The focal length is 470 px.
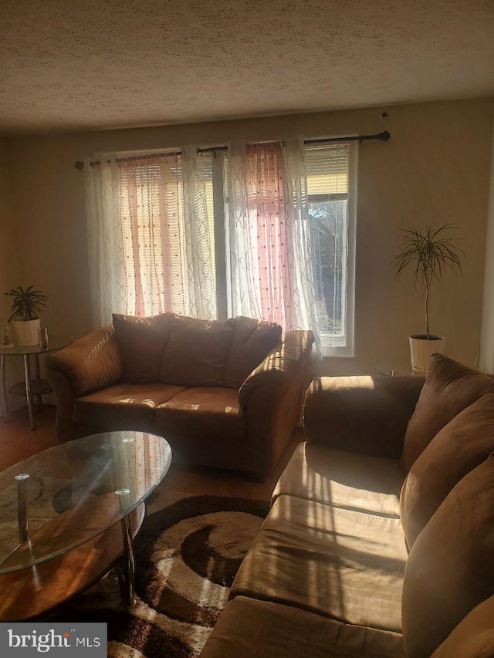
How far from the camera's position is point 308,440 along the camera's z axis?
2.32m

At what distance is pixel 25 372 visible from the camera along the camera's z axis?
12.7 ft

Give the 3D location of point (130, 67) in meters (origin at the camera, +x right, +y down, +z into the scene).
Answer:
(-0.64, -1.44, 2.57)

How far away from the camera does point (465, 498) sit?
114 cm

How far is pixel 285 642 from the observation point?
115cm

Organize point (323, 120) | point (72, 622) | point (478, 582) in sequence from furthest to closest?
point (323, 120), point (72, 622), point (478, 582)

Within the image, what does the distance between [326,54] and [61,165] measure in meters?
2.70

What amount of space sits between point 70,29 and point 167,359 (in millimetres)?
2198

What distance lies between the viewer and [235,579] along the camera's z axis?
4.56 ft

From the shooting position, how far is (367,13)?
2014mm

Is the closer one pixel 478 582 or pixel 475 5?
pixel 478 582

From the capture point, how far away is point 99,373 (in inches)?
134

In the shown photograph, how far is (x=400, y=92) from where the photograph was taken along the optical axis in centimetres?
313

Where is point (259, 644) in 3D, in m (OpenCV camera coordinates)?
(0.03, 0.77, 1.15)

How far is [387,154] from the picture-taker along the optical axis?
11.4 feet

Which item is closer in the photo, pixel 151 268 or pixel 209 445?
pixel 209 445

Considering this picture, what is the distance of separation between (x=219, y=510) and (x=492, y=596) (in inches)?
72.6

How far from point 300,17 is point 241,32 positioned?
11.5 inches

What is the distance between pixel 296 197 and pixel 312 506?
2.46 m

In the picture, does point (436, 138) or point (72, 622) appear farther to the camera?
point (436, 138)

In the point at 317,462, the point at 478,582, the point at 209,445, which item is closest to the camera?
the point at 478,582

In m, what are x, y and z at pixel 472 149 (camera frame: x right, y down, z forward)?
(1.60, -1.27, 3.31)

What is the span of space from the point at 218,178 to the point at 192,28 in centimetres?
169
